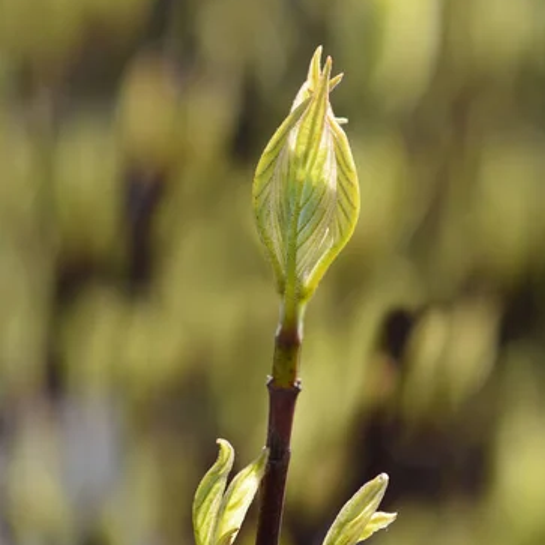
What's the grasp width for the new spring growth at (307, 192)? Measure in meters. approx. 0.013 meters
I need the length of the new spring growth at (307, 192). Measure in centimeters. approx. 3.5 centimeters
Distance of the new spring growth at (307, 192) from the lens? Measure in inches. approx. 7.2 inches
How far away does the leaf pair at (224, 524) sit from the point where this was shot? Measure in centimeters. approx. 19.0 centimeters
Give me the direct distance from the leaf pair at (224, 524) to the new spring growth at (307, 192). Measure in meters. approx. 0.045 meters
